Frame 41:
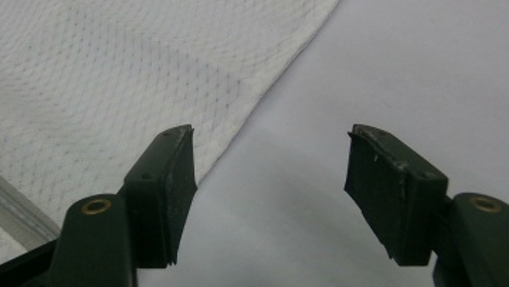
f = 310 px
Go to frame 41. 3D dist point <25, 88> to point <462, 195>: 213 mm
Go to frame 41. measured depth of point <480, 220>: 62 mm
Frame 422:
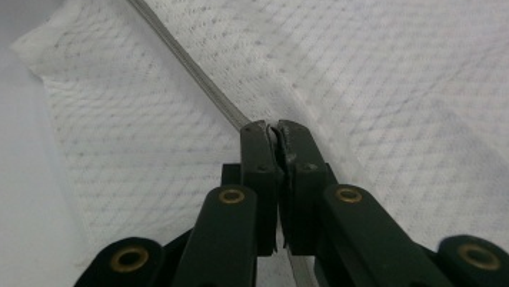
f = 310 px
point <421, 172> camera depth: 121 mm
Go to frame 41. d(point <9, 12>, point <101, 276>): 239 mm
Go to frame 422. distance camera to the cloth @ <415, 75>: 136 mm
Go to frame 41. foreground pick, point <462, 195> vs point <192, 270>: point <462, 195>
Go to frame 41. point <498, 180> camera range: 132 mm
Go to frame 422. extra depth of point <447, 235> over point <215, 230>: 52 mm
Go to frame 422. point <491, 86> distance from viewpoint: 129 mm
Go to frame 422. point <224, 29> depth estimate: 138 mm
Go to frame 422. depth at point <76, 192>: 140 mm
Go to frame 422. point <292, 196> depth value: 78 mm
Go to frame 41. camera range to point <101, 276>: 51 mm
